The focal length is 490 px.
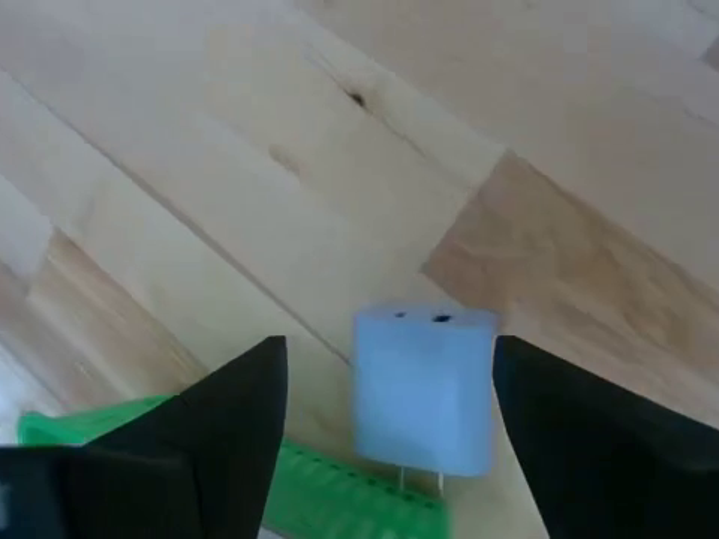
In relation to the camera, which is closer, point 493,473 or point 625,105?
point 625,105

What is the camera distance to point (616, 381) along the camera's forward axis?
0.144 meters

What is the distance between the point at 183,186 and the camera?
0.622ft

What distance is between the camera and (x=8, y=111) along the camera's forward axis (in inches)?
8.58

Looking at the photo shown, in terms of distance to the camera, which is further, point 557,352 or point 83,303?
point 83,303

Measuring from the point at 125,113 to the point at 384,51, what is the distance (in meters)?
0.110

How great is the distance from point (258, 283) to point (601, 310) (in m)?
0.117

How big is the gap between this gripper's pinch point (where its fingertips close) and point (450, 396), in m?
0.035

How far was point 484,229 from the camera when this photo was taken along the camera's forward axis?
15.1cm

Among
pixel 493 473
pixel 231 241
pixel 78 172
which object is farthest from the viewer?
pixel 78 172

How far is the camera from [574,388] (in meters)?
0.079

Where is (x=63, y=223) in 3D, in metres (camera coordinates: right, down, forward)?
(-0.134, -0.021, 0.216)

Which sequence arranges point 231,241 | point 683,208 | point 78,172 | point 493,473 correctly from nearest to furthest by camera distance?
point 683,208, point 493,473, point 231,241, point 78,172

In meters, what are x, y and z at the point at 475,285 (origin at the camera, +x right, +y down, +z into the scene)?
(0.037, 0.005, 0.155)

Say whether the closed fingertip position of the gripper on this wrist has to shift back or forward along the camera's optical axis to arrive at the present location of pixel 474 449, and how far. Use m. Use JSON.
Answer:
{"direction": "forward", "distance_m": 0.028}

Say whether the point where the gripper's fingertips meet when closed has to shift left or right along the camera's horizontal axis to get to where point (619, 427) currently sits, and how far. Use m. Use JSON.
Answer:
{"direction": "right", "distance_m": 0.028}

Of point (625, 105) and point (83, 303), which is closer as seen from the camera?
point (625, 105)

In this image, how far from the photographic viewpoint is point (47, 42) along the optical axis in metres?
0.203

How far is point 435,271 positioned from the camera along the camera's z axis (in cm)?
15.9

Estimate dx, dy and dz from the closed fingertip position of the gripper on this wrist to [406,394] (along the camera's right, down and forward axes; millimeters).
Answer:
(5, 16, 31)

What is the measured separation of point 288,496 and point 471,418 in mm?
67

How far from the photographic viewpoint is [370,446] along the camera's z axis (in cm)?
14.7

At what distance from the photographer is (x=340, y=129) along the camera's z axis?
16.3 cm

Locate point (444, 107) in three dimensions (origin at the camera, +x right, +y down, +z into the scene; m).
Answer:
(0.026, -0.050, 0.150)

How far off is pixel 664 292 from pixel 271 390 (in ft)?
0.371

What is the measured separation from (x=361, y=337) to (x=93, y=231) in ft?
0.460
